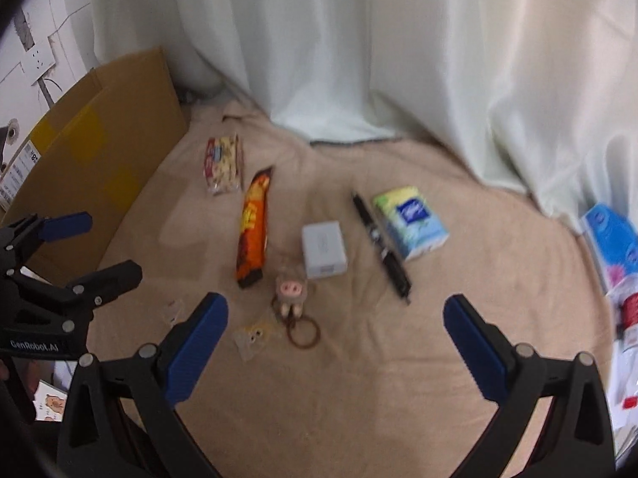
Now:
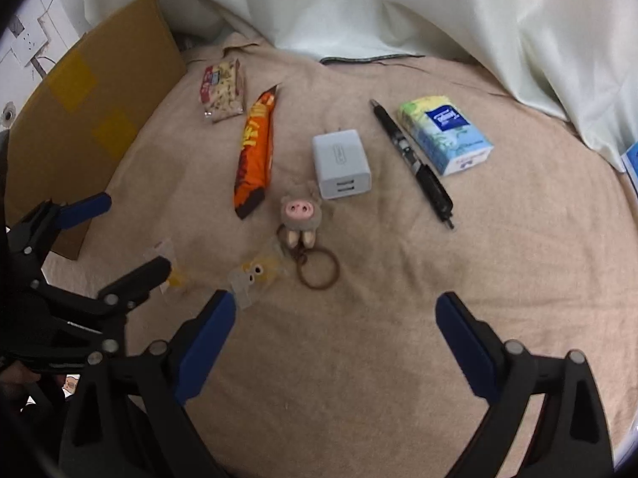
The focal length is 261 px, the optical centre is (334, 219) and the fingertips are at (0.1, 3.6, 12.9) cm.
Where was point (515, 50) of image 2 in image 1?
[482, 136]
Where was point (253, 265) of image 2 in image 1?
[254, 328]
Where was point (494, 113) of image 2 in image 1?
[457, 196]
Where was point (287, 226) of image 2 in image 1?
[280, 300]
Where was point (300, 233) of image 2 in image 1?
[291, 306]
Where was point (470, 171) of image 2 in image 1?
[428, 255]
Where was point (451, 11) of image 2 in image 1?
[427, 108]
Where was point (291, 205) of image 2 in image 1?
[284, 285]
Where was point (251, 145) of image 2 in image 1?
[250, 228]
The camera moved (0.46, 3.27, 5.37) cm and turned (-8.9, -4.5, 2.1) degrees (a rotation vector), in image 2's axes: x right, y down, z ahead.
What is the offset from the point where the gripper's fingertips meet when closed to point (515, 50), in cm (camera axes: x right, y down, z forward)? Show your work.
In image 1: (482, 136)
Lens distortion: too large to triangulate
Depth by eye: about 16.4 cm
Right of the camera: about 17.5 cm
Down from the camera: about -16.4 cm
From the fingertips = (right, down, depth) - fingertips = (17.5, -16.4, 16.4) - (0.1, 3.6, 12.9) = (17.4, -20.0, 3.5) cm
Would the fingertips close on that exact spot? no
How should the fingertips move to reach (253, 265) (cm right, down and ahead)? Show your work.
In image 1: (254, 328)
Lens distortion: too large to triangulate
Depth by eye: about 17.0 cm
Right of the camera: about -5.6 cm
Down from the camera: about 3.1 cm
From the fingertips = (right, down, depth) - fingertips = (-5.6, 3.1, 17.0) - (0.1, 3.6, 12.9) = (-5.7, -0.5, 4.1) cm
Would the fingertips close on that exact spot? no
